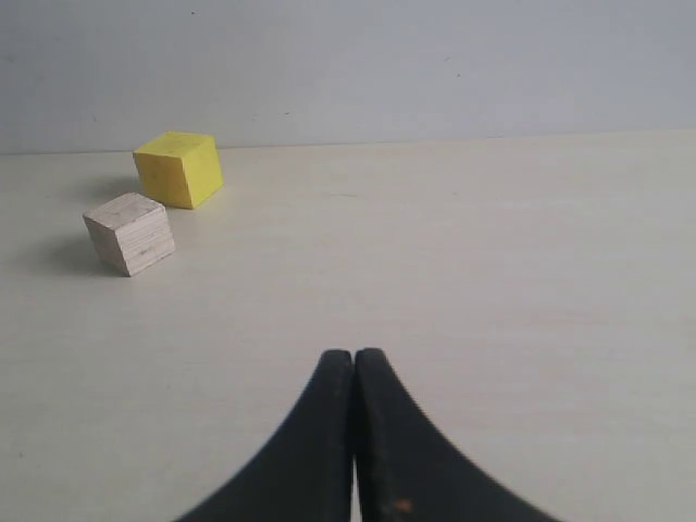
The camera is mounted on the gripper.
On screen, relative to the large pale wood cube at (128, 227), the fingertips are lower.
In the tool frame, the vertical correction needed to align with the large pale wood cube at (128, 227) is 3 inches down.
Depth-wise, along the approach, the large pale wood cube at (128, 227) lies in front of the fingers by 13 inches.
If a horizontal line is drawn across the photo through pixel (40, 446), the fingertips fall above it.
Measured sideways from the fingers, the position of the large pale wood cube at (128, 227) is 7 inches left.
